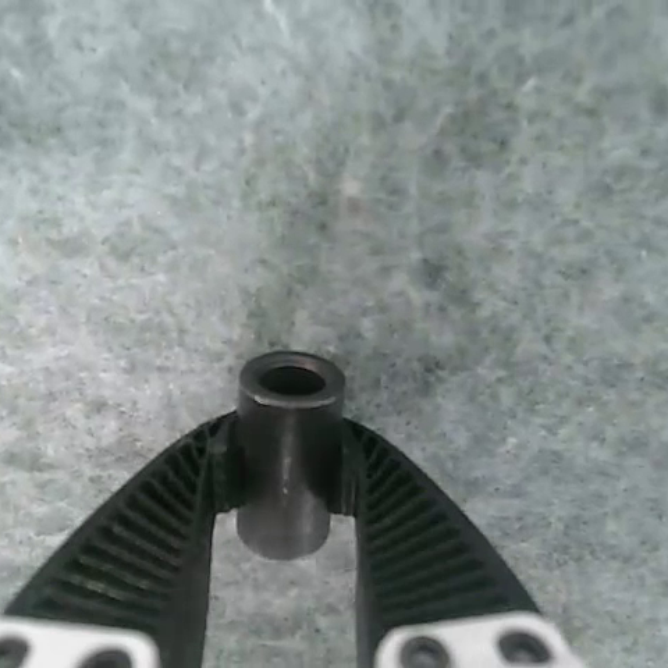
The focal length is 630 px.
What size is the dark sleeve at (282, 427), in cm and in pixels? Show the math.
Physical size: about 3.9 cm
Opposite edges: (282, 351), (284, 560)
Apparent size = sqrt((284 - 282)^2 + (560 - 351)^2) = 209 px
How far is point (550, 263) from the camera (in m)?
0.125
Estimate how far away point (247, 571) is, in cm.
14.6
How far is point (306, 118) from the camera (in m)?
0.119
